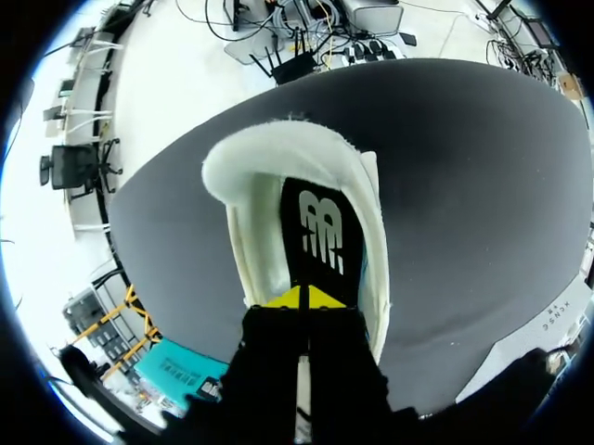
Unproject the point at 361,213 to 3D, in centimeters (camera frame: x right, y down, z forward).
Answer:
(2.6, -0.2, 8.1)

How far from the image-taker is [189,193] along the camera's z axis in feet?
0.681

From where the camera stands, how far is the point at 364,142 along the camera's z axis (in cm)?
14.6

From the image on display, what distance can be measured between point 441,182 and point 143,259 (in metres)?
0.473

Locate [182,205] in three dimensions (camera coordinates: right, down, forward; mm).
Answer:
(-151, -16, 216)

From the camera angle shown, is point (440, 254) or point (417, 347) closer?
point (440, 254)

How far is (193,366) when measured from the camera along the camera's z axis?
0.958 ft

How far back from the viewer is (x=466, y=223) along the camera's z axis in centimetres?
13.7

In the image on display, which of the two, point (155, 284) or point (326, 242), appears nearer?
point (326, 242)

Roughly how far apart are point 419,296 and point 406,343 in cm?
8.3

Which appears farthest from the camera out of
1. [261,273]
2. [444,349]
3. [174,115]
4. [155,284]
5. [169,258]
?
[174,115]

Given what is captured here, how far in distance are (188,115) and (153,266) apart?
118.9 centimetres

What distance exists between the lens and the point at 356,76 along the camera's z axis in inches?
5.16

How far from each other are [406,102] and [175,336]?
0.613m

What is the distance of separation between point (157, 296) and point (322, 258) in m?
0.396

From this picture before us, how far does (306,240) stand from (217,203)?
120 millimetres

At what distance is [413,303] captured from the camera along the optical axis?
0.172 metres

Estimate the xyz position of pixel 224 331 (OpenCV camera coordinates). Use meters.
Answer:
(-0.128, 0.188, 0.266)

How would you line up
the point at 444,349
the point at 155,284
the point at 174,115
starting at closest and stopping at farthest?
the point at 444,349 < the point at 155,284 < the point at 174,115

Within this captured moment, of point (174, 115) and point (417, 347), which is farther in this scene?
point (174, 115)

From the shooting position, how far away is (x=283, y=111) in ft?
0.512

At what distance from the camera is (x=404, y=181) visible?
0.479ft

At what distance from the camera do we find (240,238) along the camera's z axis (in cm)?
9.9
